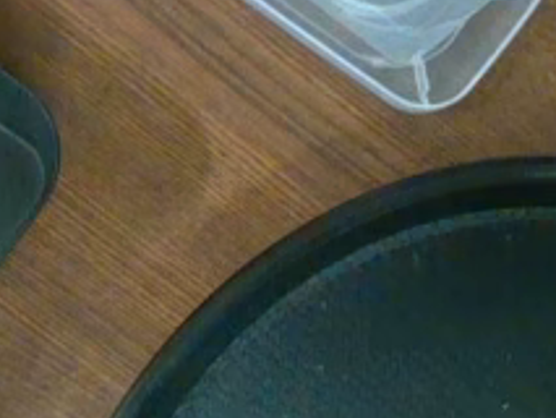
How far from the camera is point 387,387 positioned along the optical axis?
0.30 m

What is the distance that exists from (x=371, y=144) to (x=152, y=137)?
7.7 cm

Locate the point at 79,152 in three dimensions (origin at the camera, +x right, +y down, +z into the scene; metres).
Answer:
(-0.064, -0.018, 0.301)

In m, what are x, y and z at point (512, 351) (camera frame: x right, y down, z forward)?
(0.087, 0.052, 0.303)

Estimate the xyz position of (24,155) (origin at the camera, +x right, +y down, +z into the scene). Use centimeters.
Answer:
(-8.0, -1.6, 29.6)

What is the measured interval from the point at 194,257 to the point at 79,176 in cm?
4.6

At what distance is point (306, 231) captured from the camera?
290mm

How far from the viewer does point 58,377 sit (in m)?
0.29

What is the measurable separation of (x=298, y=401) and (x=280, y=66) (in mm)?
118

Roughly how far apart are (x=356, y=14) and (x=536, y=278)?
0.382 ft

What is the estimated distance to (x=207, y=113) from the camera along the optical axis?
0.31 meters

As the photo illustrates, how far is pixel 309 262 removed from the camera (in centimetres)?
29.3

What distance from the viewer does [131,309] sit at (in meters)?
0.29

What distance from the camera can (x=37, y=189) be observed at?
11.58 inches

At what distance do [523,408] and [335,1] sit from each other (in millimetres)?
163

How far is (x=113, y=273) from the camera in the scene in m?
0.30

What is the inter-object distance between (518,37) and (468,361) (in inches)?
4.97

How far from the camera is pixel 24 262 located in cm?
29.4
